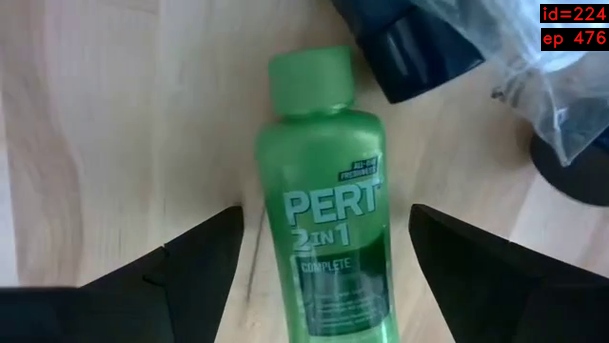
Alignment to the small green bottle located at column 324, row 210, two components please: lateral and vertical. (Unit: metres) 0.005 m left, then 0.019 m up
